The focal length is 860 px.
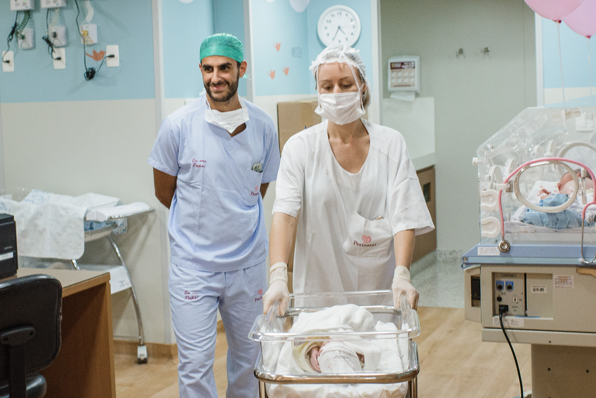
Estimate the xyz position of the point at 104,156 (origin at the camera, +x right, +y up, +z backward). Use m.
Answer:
(-1.10, 0.24, -4.83)

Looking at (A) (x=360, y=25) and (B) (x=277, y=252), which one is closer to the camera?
(B) (x=277, y=252)

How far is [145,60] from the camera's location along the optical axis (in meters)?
4.67

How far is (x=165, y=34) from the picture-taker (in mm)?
4702

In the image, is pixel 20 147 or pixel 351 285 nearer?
pixel 351 285

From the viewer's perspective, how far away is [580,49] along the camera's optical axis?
5.55 m

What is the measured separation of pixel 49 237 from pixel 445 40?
4183mm

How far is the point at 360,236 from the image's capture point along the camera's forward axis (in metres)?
2.51

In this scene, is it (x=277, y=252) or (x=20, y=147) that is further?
(x=20, y=147)

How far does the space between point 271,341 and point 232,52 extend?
5.19ft

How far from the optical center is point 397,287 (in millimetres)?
2175

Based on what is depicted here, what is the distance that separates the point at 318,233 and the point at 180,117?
88cm

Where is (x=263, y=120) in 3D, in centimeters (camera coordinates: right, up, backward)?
(-13, 30, -327)

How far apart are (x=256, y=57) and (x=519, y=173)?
3.02 m

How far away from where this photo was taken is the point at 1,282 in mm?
2769

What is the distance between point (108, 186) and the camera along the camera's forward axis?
15.9 feet

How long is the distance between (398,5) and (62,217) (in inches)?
161

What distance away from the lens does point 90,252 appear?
493 cm

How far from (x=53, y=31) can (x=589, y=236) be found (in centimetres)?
334

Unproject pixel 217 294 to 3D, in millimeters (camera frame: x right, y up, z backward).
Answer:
(-288, -344, -3076)

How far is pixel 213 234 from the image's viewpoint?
10.1 ft

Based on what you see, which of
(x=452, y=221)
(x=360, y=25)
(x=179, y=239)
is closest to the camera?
(x=179, y=239)

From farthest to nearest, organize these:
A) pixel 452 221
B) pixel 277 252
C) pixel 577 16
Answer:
pixel 452 221 → pixel 577 16 → pixel 277 252
